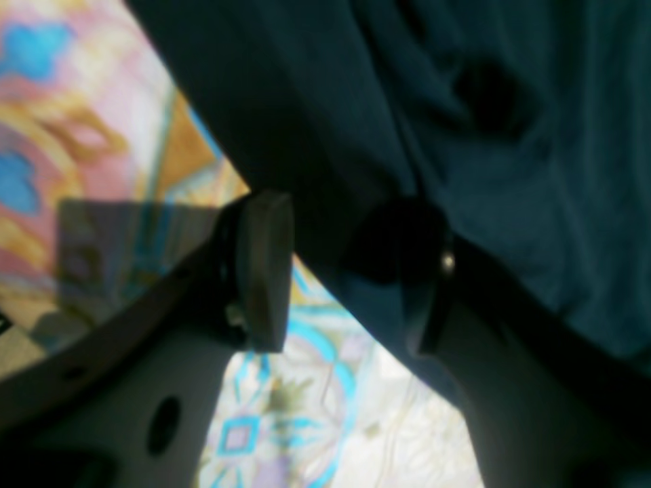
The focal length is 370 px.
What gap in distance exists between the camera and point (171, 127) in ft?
0.33

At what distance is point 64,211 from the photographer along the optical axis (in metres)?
0.10

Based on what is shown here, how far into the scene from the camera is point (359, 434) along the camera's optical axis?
0.14 metres

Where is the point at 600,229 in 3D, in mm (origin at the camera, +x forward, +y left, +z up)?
(156, -119, 6)

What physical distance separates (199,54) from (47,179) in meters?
0.05

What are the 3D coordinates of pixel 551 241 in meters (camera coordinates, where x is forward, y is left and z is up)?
(0.150, -0.094, 0.001)

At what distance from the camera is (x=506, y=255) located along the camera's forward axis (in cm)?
14.6

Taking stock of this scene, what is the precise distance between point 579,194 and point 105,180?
169mm

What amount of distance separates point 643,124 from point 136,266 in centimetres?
20.1

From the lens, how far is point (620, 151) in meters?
0.15

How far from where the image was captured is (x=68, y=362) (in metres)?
0.06

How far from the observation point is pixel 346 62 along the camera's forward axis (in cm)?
11.0

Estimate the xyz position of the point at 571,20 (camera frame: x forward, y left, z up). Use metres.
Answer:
(0.129, -0.089, 0.080)

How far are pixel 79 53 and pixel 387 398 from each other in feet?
0.47

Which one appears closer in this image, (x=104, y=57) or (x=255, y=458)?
(x=104, y=57)

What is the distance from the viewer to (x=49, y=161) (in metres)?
0.09

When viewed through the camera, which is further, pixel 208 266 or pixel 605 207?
pixel 605 207

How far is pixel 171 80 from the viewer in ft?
0.32

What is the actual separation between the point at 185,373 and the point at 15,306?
0.191 ft

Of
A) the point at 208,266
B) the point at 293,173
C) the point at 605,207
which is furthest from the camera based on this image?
the point at 605,207

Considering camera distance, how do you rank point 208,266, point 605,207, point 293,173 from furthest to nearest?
point 605,207, point 293,173, point 208,266

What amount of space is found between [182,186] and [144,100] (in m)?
0.02
